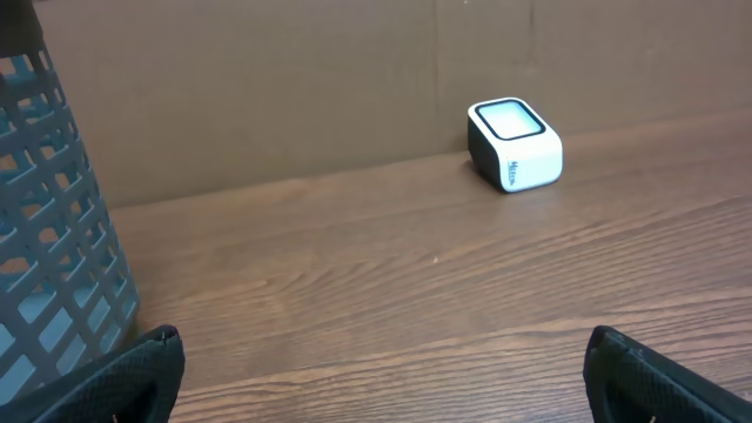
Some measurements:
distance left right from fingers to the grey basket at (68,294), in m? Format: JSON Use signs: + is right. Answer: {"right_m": -0.196}
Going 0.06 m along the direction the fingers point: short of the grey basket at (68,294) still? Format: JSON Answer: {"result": true}
